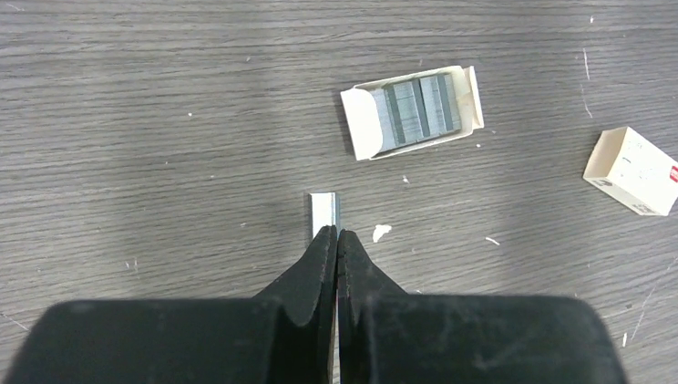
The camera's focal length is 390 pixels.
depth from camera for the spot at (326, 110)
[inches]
I'd say 6.8 in.
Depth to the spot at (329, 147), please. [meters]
0.175 m or so.
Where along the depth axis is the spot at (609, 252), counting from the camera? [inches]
About 9.2 in.
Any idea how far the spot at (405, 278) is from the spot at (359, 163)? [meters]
I get 0.061 m.
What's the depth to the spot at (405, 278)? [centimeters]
About 19.1 cm.
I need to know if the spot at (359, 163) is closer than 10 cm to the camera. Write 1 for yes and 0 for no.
0
